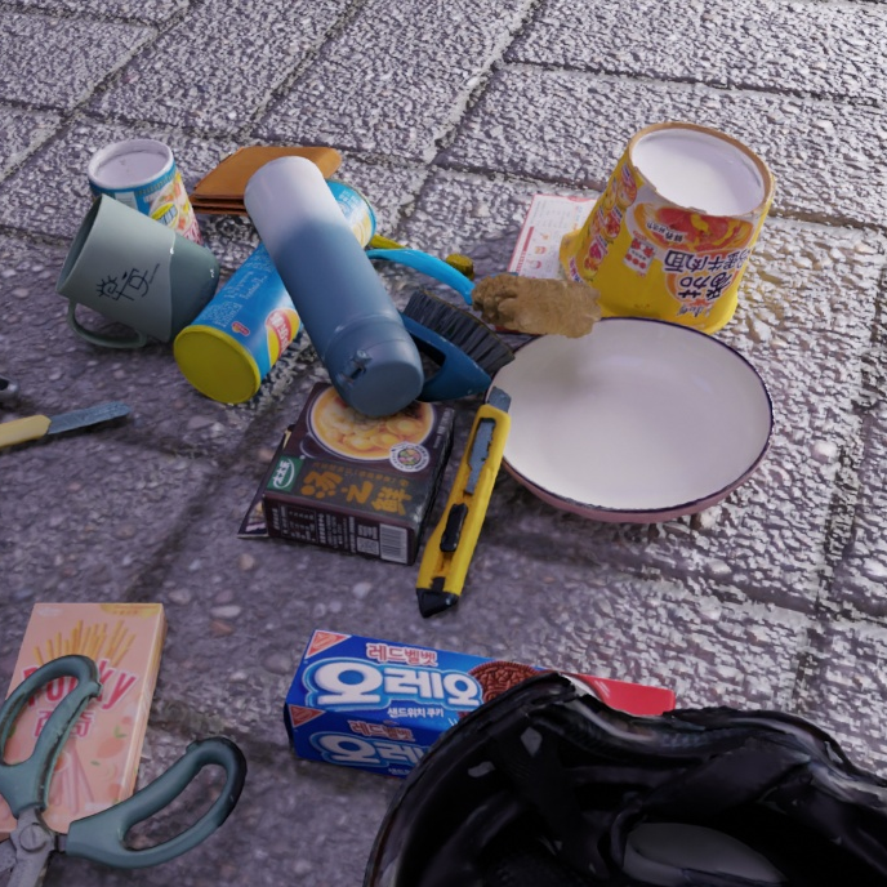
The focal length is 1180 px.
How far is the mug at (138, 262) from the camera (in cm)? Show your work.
Opposite edges: (72, 243), (201, 310)
True size parallel to the image plane ≈ 11.4 cm
Size in pixels = √((201 − 72)² + (310 − 243)²) = 145 px
Distance from the camera = focal length × true size ÷ size in pixels = 1180 × 11.4 ÷ 145 = 92.8 cm
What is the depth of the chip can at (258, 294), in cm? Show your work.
Opposite edges: (363, 196), (194, 387)
True size parallel to the image plane ≈ 20.1 cm
Size in pixels = √((363 − 194)² + (387 − 196)²) = 255 px
Distance from the camera = focal length × true size ÷ size in pixels = 1180 × 20.1 ÷ 255 = 93.0 cm
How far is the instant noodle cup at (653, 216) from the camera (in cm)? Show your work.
Opposite edges: (698, 125), (631, 317)
True size parallel to the image plane ≈ 15.0 cm
Size in pixels = √((698 − 631)² + (317 − 125)²) = 203 px
Distance from the camera = focal length × true size ÷ size in pixels = 1180 × 15.0 ÷ 203 = 87.2 cm
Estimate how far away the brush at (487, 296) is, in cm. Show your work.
Opposite edges: (367, 255), (598, 301)
True size parallel to the image plane ≈ 17.8 cm
Size in pixels = √((598 − 367)² + (301 − 255)²) = 236 px
Distance from the camera = focal length × true size ÷ size in pixels = 1180 × 17.8 ÷ 236 = 89.0 cm
